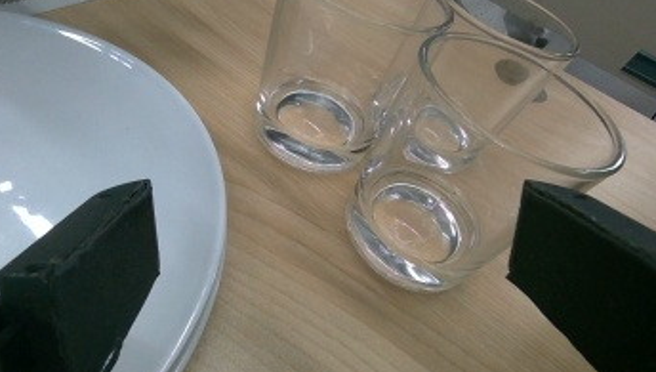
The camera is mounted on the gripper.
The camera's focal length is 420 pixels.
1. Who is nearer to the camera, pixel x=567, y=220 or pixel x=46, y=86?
pixel x=567, y=220
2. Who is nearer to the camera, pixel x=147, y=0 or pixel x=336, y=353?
pixel x=336, y=353
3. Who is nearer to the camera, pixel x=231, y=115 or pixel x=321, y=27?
pixel x=321, y=27
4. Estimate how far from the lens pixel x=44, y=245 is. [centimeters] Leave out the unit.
6.1
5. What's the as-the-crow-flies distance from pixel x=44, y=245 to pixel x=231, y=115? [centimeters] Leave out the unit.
16.3
